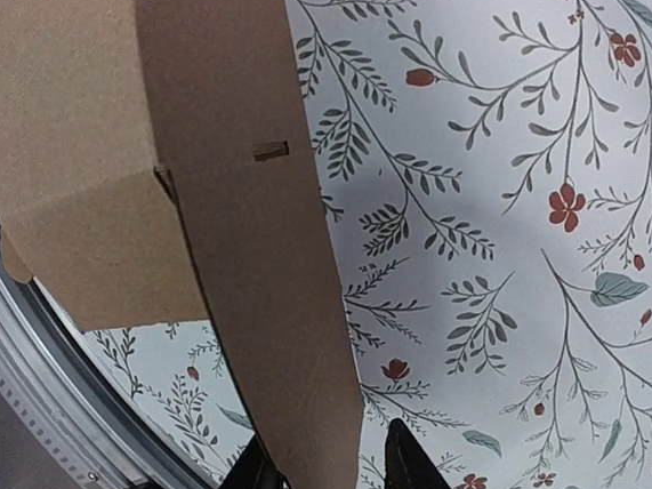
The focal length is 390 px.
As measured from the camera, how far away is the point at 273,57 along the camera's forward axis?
11.5cm

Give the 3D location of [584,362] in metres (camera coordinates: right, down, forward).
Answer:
(0.126, 0.058, 0.155)

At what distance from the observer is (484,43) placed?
129 mm

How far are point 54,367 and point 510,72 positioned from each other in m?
0.325

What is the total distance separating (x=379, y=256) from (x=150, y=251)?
10.5 cm

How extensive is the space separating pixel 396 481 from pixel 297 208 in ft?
0.273

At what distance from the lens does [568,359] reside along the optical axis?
156mm

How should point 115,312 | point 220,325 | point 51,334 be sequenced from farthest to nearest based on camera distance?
point 51,334, point 115,312, point 220,325

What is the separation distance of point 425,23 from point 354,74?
1.39 inches

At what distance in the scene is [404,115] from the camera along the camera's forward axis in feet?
0.469

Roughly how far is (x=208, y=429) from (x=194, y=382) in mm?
35

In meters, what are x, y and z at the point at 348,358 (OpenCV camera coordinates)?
(0.010, 0.049, 0.164)

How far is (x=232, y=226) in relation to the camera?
79mm

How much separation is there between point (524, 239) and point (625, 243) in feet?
0.169

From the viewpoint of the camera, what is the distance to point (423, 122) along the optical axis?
0.142m

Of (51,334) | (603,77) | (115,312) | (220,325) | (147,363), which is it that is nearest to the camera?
(220,325)

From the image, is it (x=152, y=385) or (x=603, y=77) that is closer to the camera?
(x=603, y=77)

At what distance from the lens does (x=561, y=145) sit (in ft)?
0.438

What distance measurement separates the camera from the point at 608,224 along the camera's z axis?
0.137m

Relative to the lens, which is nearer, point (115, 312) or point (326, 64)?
point (115, 312)

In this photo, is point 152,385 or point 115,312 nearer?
point 115,312

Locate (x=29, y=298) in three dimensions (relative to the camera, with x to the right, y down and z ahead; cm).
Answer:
(-21.2, 4.0, 22.1)

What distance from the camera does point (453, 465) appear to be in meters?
0.184
